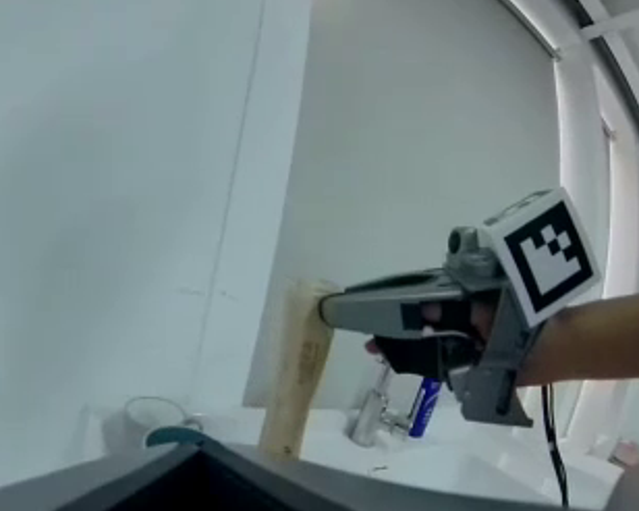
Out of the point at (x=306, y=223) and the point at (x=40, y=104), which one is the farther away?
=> the point at (x=306, y=223)
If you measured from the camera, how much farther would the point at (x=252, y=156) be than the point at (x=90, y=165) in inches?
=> 5.3 inches
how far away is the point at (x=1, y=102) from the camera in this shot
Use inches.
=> 11.7 inches
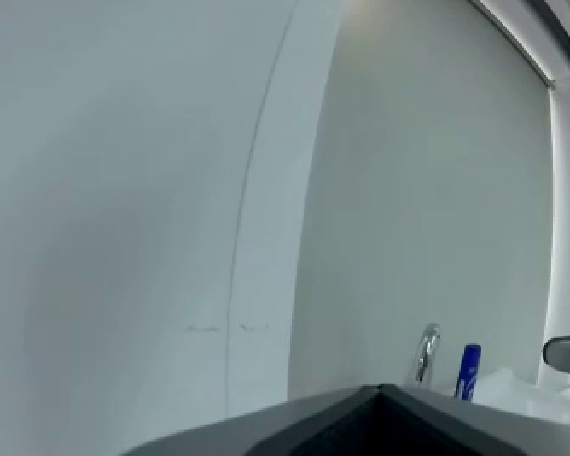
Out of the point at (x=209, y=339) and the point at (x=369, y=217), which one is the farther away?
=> the point at (x=369, y=217)
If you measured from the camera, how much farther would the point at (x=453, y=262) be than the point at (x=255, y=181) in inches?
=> 9.8 inches
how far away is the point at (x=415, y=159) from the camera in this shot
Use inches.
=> 25.8 inches
